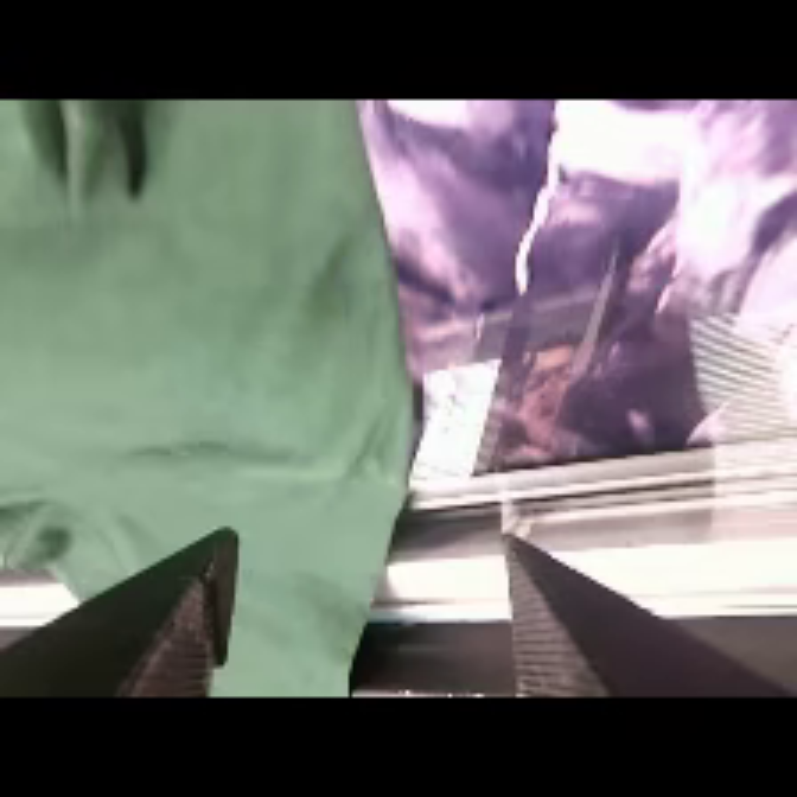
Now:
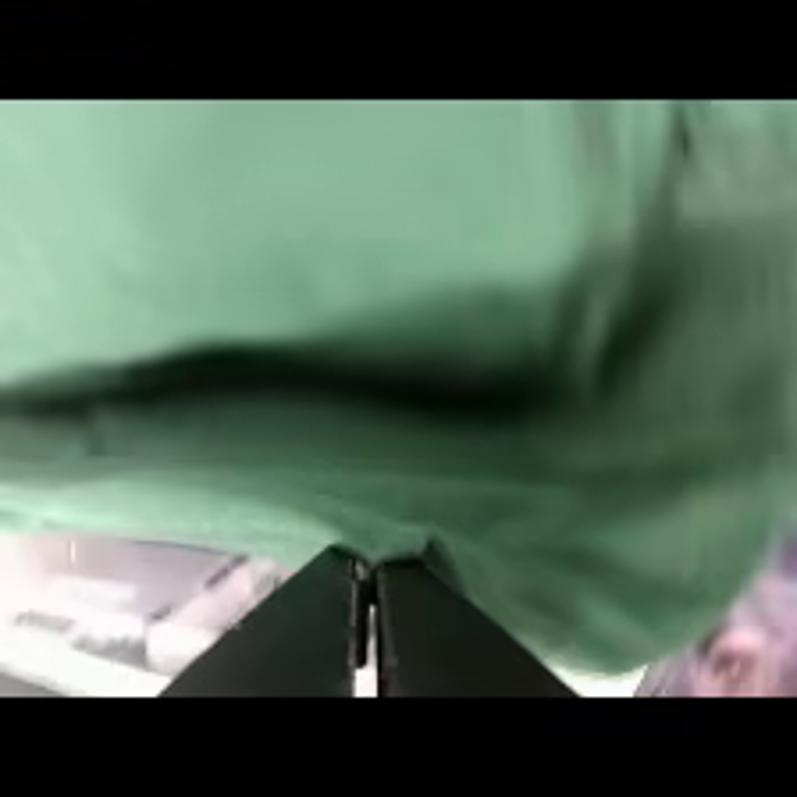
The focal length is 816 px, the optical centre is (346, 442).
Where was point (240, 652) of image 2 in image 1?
on the gripper
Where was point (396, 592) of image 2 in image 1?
on the gripper
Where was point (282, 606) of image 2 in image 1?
on the gripper
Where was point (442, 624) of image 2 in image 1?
on the gripper
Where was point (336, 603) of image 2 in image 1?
on the gripper
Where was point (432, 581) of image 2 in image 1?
on the gripper
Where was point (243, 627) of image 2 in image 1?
on the gripper
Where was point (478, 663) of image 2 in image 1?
on the gripper
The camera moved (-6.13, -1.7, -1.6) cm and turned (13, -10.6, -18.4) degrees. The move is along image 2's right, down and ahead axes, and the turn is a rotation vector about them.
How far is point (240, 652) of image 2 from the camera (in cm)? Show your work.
In image 1: it moves with the camera, so can't triangulate
Estimated depth ≈ 10.8 cm
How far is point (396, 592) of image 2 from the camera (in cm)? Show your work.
In image 1: it moves with the camera, so can't triangulate
Estimated depth ≈ 13.5 cm
